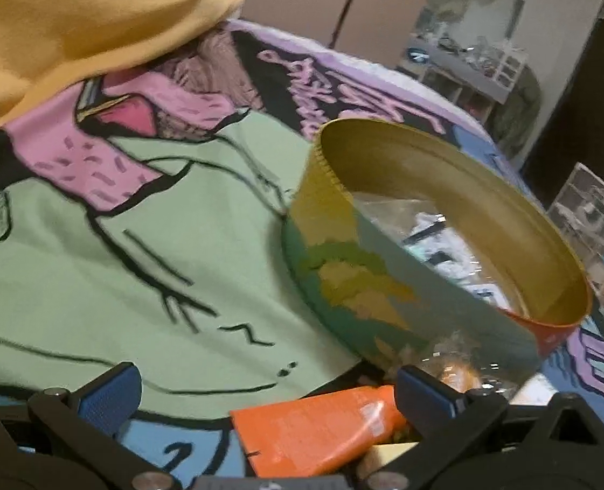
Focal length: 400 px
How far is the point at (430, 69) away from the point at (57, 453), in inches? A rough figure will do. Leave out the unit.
104

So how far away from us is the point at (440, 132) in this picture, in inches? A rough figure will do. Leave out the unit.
29

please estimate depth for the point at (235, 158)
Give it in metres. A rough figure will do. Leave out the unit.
0.36

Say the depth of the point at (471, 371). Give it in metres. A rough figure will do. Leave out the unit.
0.21

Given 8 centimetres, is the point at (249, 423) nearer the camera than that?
No.

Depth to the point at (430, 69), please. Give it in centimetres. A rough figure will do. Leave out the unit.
227

